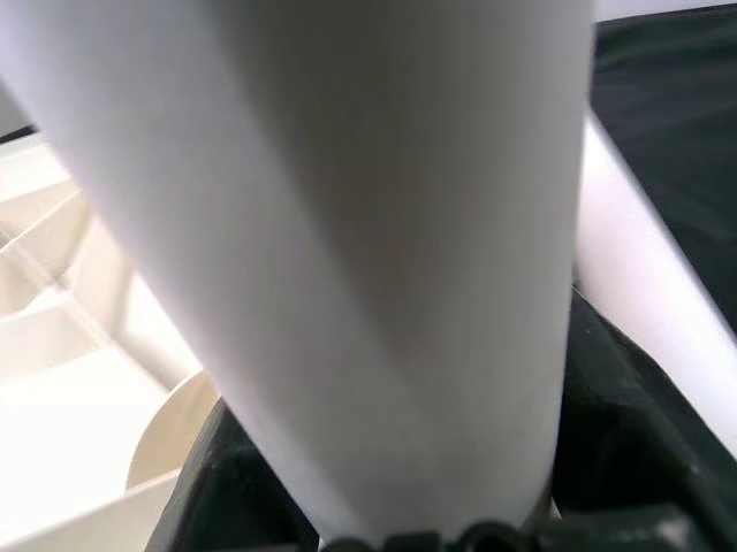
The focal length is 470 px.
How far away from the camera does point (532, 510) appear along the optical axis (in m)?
0.06

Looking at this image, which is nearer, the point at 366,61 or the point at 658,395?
the point at 366,61

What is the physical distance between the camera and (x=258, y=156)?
0.04 meters

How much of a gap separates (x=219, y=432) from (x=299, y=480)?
13mm

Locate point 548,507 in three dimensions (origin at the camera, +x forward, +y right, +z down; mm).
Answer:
(66, 25, 34)

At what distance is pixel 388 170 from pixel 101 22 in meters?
0.03

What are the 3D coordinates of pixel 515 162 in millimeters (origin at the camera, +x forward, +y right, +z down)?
(46, 15, -11)

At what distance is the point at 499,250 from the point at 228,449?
0.144 feet

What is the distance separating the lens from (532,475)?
2.37 inches

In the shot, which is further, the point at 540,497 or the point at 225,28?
the point at 540,497

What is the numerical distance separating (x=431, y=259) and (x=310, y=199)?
0.01 metres

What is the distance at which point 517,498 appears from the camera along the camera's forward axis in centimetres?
6.0

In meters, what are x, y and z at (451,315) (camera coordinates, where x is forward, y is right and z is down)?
(0.052, 0.009, 0.005)

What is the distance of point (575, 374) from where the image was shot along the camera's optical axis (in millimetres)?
61

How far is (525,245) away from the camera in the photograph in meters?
0.05

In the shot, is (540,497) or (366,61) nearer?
(366,61)

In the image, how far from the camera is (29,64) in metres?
0.04

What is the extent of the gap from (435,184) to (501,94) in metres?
0.01

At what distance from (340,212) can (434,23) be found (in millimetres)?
18

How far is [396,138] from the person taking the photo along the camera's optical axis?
0.04 meters

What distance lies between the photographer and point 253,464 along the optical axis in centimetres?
6.2
